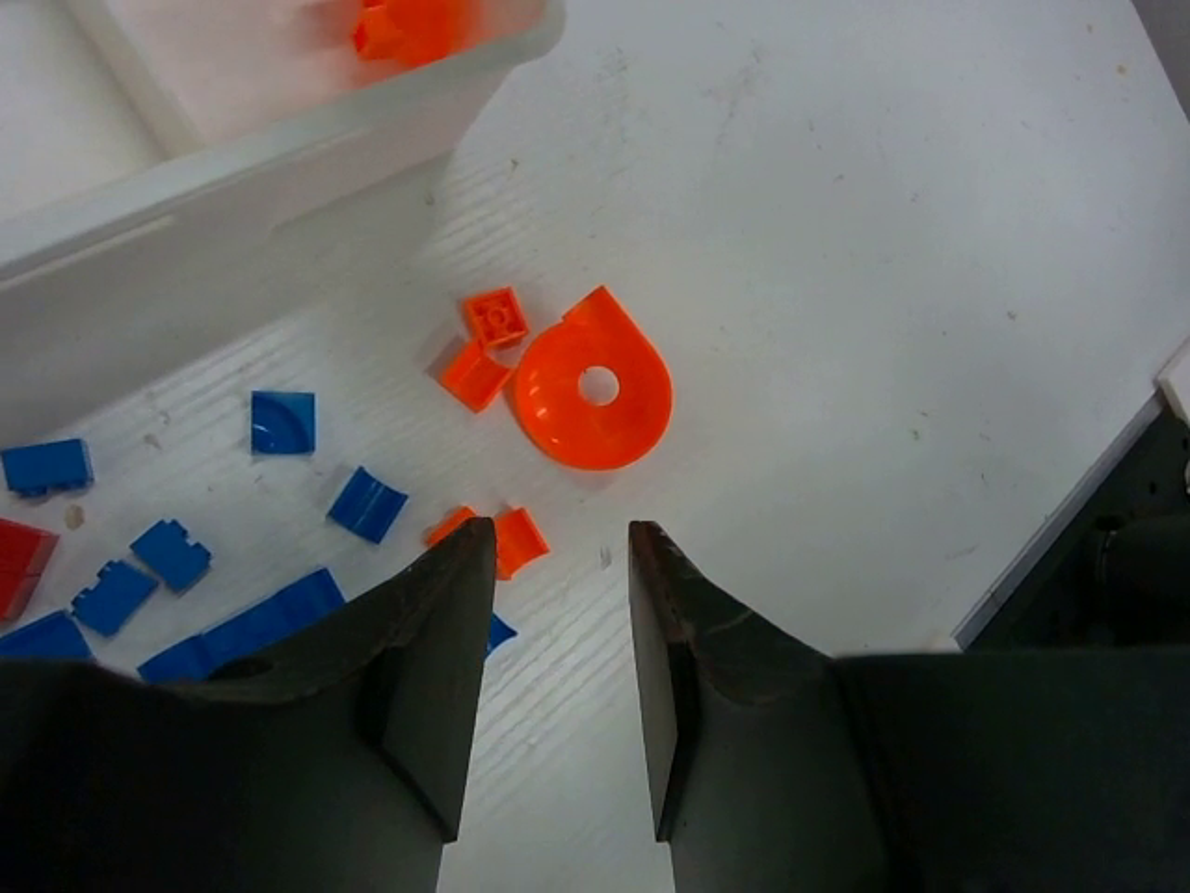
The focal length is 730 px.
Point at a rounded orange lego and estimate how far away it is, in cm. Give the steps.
Pixel: (584, 436)
Edge pixels: (543, 331), (641, 455)
Apparent span = sqrt((641 - 543)**2 + (455 - 331)**2) = 158 px
Physical span ~ 4.8 cm
Depth = focal length * physical span / apparent span = 730 * 4.8 / 158 = 22.2 cm
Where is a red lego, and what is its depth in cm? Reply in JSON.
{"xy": [26, 547], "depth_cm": 16.2}
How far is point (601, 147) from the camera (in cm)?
25.0
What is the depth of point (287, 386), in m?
0.199
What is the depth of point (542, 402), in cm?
22.4
